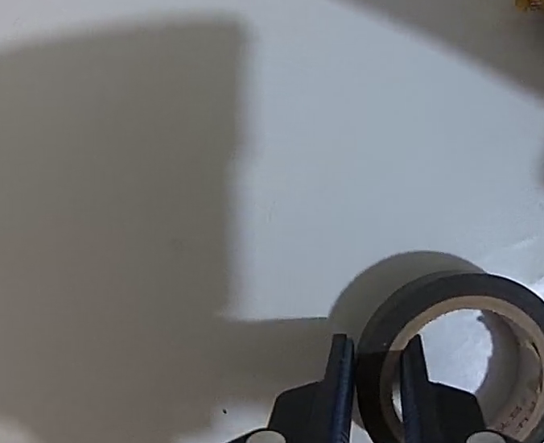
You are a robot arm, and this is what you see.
Operator: How distant is the spot at (391, 142) from the spot at (176, 262), in millimetres?
Robot: 70
Operator: As seen in the photo, which lies farther from the camera: the spot at (48, 294) or the spot at (338, 379)?
Robot: spot at (48, 294)
Operator: What's the z-distance of the spot at (176, 262) from the camera, in millimetres?
Robot: 141
